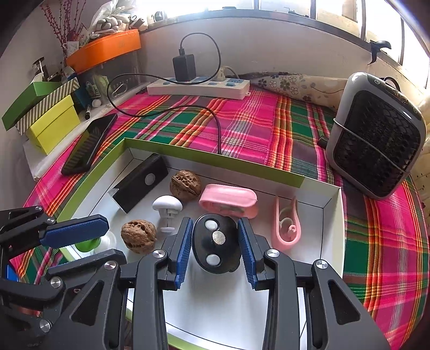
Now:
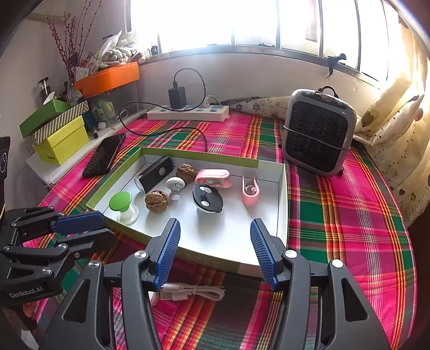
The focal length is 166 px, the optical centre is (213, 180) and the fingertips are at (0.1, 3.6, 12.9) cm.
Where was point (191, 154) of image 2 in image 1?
[196, 153]
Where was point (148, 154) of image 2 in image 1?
[134, 148]
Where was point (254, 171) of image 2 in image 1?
[293, 191]
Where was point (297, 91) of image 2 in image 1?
[358, 75]
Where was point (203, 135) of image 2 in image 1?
[216, 118]
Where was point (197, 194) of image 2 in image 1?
[199, 238]
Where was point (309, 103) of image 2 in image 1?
[377, 96]
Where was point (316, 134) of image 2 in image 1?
[378, 142]
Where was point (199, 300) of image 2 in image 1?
out of view
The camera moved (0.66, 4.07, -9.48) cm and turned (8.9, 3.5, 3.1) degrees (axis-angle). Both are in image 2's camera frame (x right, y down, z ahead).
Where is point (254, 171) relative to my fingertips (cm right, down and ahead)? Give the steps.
In image 1: (293, 191)
Lens distortion: small
Corrected for the turn = (293, 191) rotated by (-8.9, -3.5, -3.1) degrees = (283, 213)
Parallax in y = 213 − 171 = 42 px
Pixels from centre = 213 − 180 = 33 px
Depth = (focal length × move down − pixels from centre × move ahead) ÷ parallax = (166 × 4.07 − 33 × (-9.48)) ÷ 42 = (675.62 − (-312.84)) ÷ 42 = 988.46 ÷ 42 = 23.5 cm
Right of the camera = (x − centre x) × depth ÷ focal length = (254 − 213) × 23.5 ÷ 166 = 5.8 cm
Down from the camera = (y − centre y) × depth ÷ focal length = (171 − 180) × 23.5 ÷ 166 = -1.3 cm
From the fingertips = (right, down, depth) − fingertips = (5.8, -1.3, 23.5) − (0.1, 3.6, 12.9) = (5.7, -4.9, 10.6) cm
Would closing now pinch that exact spot? no
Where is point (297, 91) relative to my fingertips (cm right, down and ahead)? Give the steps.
In image 1: (358, 75)
Lens distortion: too large to triangulate
Depth ≈ 21.0 cm
Right of the camera ≈ 13.2 cm
Down from the camera ≈ -14.0 cm
From the fingertips = (right, down, depth) − fingertips = (13.2, -14.0, 21.0) − (0.1, 3.6, 12.9) = (13.1, -17.6, 8.1) cm
Would closing now pinch that exact spot? no
